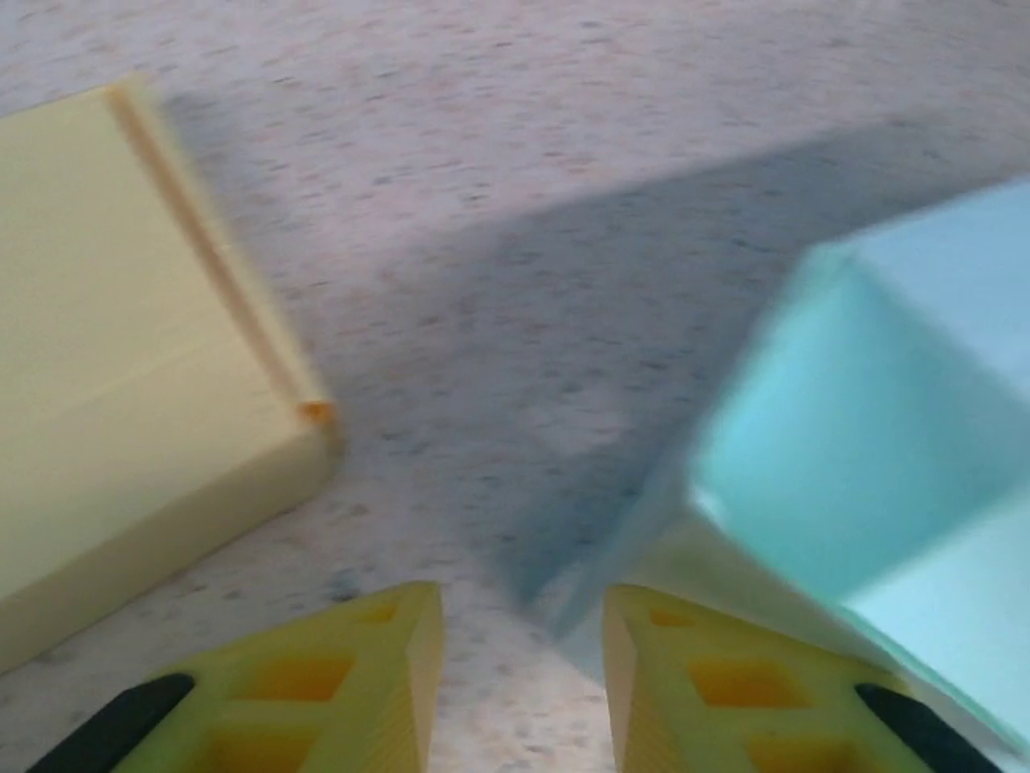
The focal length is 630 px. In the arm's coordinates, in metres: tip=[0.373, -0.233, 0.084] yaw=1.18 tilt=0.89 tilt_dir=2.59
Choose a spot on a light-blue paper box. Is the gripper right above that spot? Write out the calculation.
Light-blue paper box: pixel (845, 503)
Where the gripper would land: (471, 629)
Error right in the picture ≈ 0.036 m
Error up in the picture ≈ 0.013 m
Picture right, in the arm's axes = (cos(yaw), sin(yaw)) = (cos(1.18), sin(1.18)) = (0.381, 0.925)
Picture up, in the arm's axes = (-sin(yaw), cos(yaw)) = (-0.925, 0.381)
Move = error right × picture right + error up × picture up = 0.036 × (0.381, 0.925) + 0.013 × (-0.925, 0.381) = (0.002, 0.038) m
Goal = tip + move = (0.373, -0.233) + (0.002, 0.038) = (0.375, -0.195) m
Length of the move = √(0.002² + 0.038²) = 0.038 m
Lined up (within 0.02 m)? 0.038 ≥ 0.02, so no
